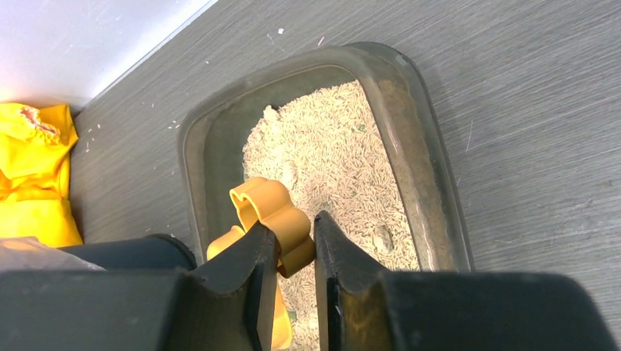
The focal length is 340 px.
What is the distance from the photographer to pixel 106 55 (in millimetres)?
566

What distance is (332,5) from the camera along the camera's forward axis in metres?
0.386

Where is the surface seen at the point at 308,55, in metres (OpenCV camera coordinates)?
(-0.001, -0.093, 0.264)

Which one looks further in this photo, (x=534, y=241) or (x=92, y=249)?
(x=92, y=249)

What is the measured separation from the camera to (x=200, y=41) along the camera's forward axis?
0.497 m

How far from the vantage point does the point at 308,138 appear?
1.201ft

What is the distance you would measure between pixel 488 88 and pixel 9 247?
1.547 ft

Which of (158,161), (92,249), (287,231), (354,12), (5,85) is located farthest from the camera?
(5,85)

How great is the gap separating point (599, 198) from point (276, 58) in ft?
1.148

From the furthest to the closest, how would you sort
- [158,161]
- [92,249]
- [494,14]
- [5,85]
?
1. [5,85]
2. [158,161]
3. [92,249]
4. [494,14]

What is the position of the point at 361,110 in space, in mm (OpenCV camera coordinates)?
(51, -65, 342)

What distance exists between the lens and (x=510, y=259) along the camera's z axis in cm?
28.4

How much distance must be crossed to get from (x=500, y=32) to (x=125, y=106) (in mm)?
570

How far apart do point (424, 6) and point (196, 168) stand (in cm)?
28.3

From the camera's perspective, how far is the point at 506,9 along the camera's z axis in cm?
29.7

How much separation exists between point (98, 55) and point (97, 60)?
1.1 cm

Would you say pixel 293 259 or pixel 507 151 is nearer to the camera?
pixel 293 259

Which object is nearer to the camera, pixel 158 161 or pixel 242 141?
pixel 242 141

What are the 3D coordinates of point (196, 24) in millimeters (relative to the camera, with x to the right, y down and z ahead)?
(-171, -227, 502)

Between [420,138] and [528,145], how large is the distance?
103 millimetres

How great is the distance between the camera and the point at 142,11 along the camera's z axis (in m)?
0.498

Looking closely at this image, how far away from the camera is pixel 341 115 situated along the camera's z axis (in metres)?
0.352

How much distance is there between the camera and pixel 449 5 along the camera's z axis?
321mm
